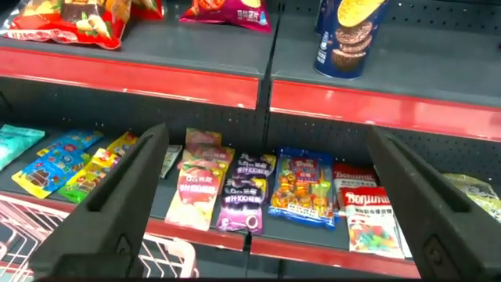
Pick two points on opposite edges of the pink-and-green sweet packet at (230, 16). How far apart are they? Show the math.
Physical size ≈ 15.6 cm
Endpoints: (182, 16), (268, 16)
Size in pixels = 268 - 182 = 86 px
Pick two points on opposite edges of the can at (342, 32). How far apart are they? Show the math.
Physical size ≈ 5.8 cm
Endpoints: (324, 27), (371, 42)
Size in pixels = √((371 - 324)² + (42 - 27)²) = 49 px
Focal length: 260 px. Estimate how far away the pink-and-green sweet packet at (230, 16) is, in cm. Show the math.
Distance = focal length × physical size / size in pixels = 260 × 15.6 / 86 = 47.2 cm
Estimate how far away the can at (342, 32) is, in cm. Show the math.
Distance = focal length × physical size / size in pixels = 260 × 5.8 / 49 = 30.8 cm
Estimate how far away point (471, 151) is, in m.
0.72
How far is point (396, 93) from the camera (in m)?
0.31
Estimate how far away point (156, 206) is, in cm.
63.8
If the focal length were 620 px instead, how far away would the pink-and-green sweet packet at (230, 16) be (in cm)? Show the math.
Distance = focal length × physical size / size in pixels = 620 × 15.6 / 86 = 112.5 cm
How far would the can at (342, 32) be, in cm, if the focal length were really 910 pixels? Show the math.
Distance = focal length × physical size / size in pixels = 910 × 5.8 / 49 = 107.7 cm
